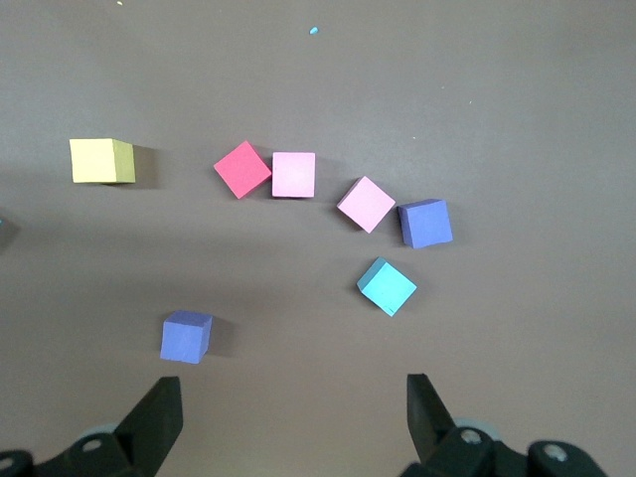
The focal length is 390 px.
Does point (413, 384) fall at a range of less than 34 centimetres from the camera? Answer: Yep
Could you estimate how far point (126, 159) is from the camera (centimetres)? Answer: 57.0 centimetres
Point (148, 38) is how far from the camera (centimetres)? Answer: 57.6 centimetres
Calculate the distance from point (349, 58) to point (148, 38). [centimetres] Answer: 30.5 centimetres
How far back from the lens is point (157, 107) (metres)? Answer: 0.589 metres
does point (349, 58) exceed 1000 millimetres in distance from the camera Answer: Nope
